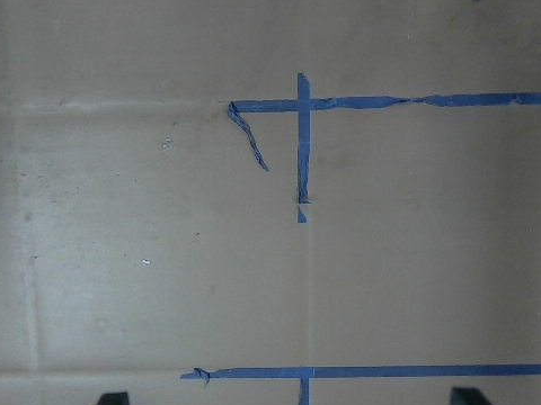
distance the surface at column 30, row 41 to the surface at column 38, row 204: 14 cm
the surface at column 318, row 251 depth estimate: 46 cm
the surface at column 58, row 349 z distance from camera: 47 cm
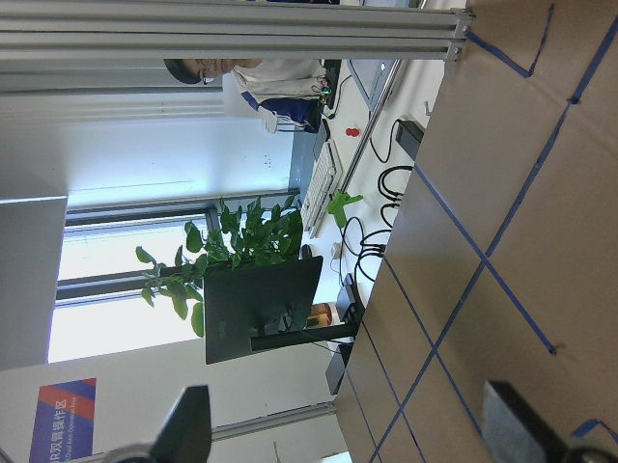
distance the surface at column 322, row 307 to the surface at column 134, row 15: 121 cm
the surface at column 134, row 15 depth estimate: 49 cm
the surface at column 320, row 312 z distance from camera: 156 cm
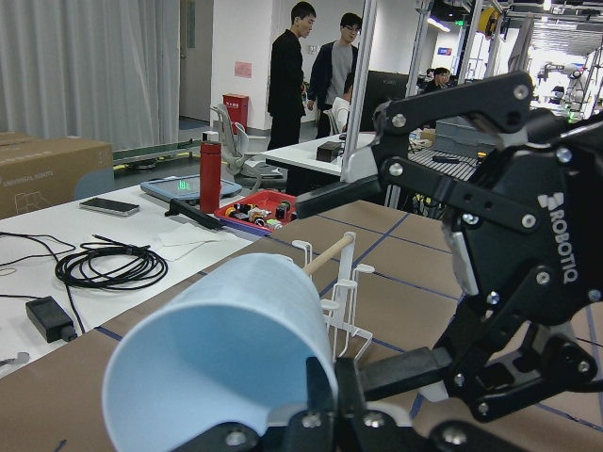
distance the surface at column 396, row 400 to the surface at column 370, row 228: 66 cm
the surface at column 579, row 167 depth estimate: 17 cm
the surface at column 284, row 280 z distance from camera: 18 cm
